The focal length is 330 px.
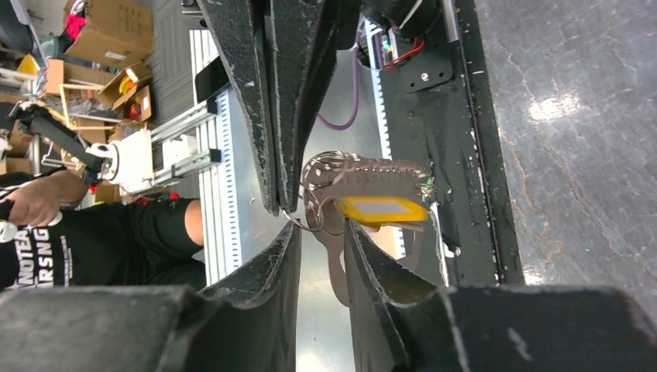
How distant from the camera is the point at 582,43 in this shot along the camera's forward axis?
35.4 centimetres

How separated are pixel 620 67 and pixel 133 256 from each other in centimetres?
112.5

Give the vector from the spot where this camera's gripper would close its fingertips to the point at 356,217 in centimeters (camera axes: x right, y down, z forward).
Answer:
(1.5, -0.4, 0.1)

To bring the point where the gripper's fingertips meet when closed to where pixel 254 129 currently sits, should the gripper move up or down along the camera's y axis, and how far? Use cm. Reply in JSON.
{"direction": "up", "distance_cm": 3.7}

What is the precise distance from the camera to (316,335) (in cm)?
55.6

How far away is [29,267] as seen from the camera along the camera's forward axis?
0.794 meters

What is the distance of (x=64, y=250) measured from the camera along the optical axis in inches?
33.68

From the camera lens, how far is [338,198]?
150mm

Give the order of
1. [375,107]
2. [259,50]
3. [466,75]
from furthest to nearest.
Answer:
[375,107] > [466,75] > [259,50]

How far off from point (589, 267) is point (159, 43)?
2967mm

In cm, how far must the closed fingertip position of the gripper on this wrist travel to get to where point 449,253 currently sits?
32.7

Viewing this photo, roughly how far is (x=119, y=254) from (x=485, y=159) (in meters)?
0.983

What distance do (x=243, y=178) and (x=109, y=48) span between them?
8.353 ft

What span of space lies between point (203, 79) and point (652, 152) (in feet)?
2.492

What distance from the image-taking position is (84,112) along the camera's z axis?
2601 mm

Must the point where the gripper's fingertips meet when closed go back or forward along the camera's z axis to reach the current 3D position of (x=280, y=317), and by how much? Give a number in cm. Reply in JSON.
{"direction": "back", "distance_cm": 6.7}

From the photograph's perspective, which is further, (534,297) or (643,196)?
(643,196)

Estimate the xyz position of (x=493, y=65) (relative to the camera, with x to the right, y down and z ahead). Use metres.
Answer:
(0.203, -0.148, 0.406)

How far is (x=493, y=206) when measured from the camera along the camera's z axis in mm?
412

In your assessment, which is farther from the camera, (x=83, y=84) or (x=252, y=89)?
(x=83, y=84)

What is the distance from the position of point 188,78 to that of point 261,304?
8.327 ft

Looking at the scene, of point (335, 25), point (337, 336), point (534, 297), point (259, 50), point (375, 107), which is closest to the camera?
point (534, 297)

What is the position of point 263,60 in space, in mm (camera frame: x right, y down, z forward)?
(-20, -40, 105)

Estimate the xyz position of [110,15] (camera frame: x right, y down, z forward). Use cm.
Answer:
(-157.2, -124.5, 239.8)

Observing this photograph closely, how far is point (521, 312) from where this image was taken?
0.032 meters

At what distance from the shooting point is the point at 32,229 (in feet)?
2.692

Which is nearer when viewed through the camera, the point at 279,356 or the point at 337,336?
the point at 279,356
